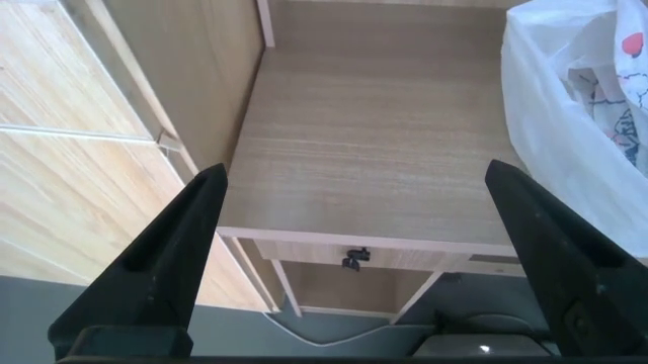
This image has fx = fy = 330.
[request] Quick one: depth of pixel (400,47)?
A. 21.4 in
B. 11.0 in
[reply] A
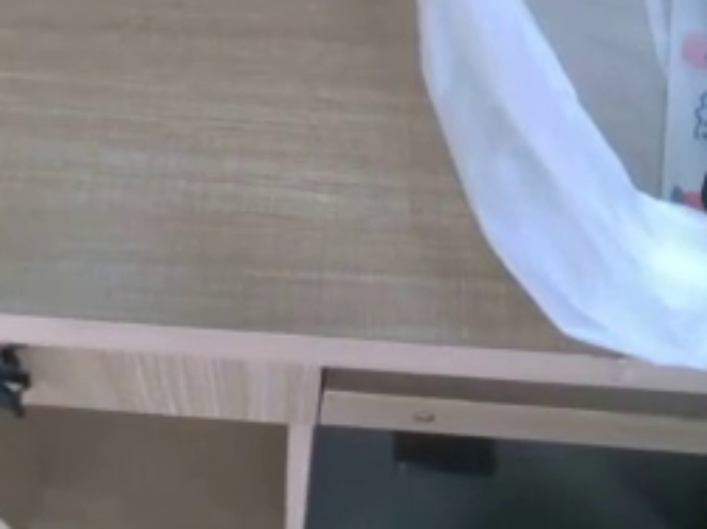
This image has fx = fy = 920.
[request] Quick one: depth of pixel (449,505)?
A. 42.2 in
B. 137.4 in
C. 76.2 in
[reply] A
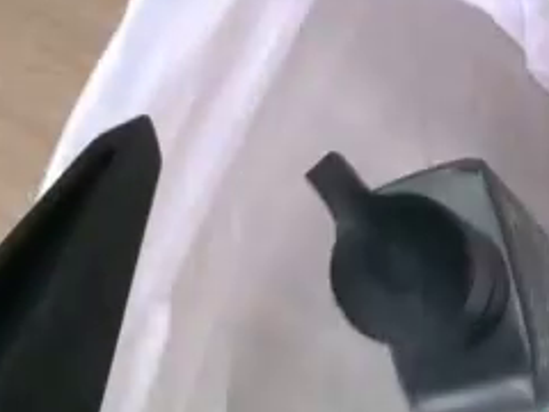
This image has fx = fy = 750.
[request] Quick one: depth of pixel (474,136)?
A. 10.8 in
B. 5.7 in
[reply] A
